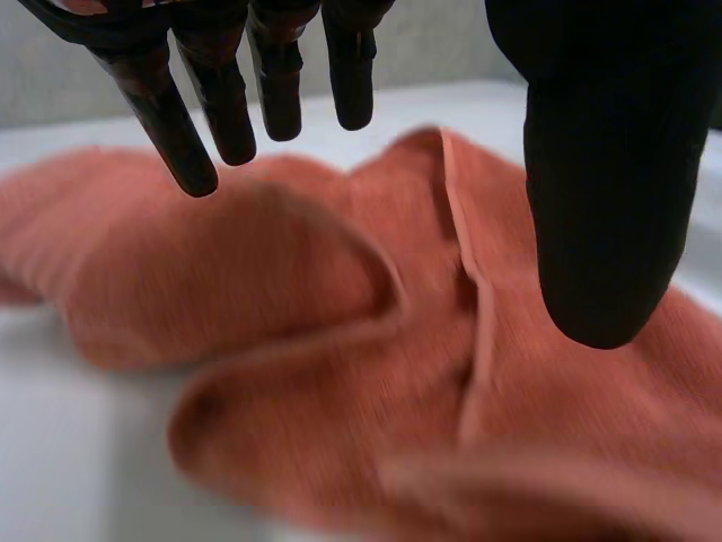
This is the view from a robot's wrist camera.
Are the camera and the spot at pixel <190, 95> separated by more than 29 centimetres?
Yes

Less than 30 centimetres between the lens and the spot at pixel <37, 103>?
No

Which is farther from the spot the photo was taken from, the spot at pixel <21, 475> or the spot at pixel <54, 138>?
spot at pixel <54, 138>

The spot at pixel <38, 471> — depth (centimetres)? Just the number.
19.4

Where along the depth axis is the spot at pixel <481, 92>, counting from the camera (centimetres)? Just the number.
87.6

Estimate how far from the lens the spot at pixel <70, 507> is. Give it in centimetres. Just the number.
18.3

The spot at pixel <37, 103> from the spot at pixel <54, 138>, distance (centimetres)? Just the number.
5.3

